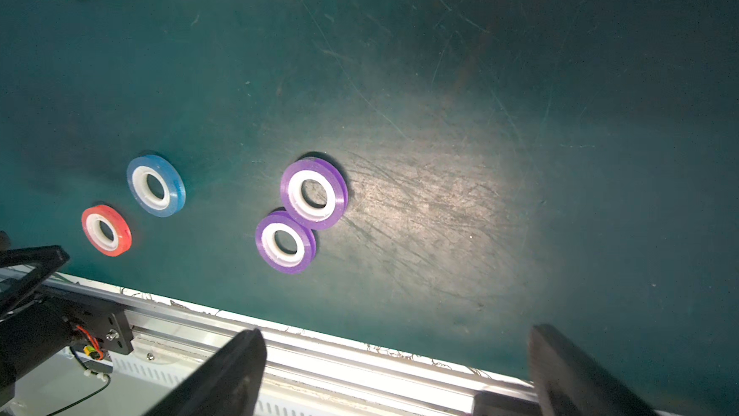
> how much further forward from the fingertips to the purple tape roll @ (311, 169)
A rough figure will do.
About 13 centimetres.
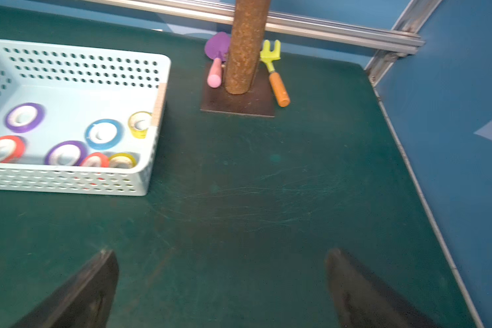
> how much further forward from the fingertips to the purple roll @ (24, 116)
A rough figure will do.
About 30 centimetres.
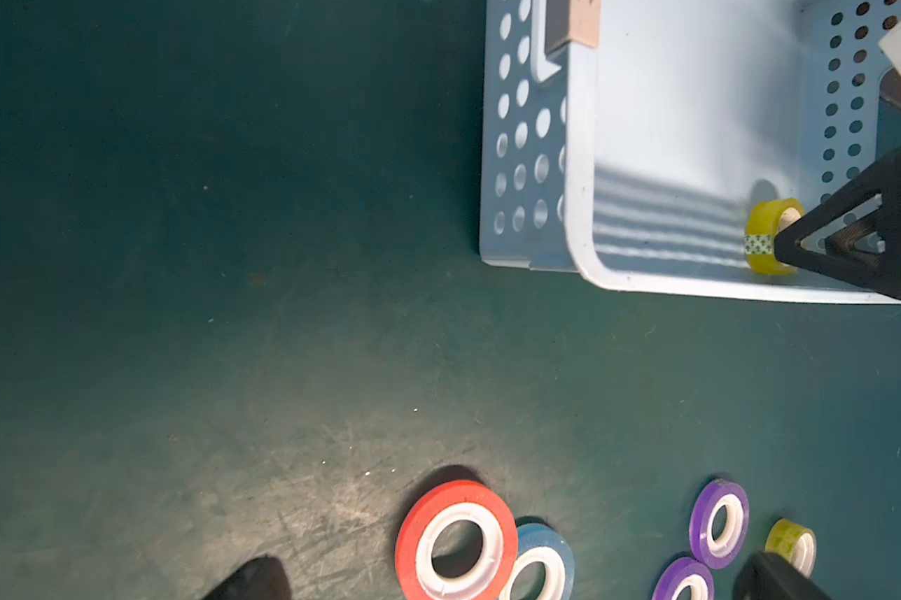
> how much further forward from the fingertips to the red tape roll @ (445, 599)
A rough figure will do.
About 6 centimetres.
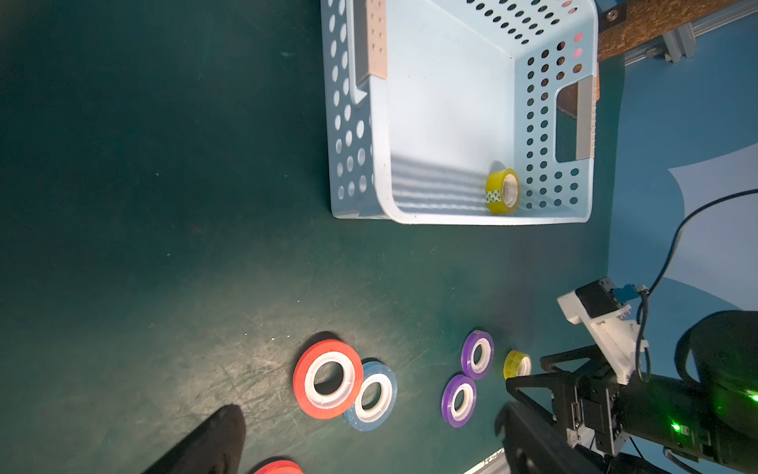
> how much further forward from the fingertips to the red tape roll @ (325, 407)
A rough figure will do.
About 7 centimetres.
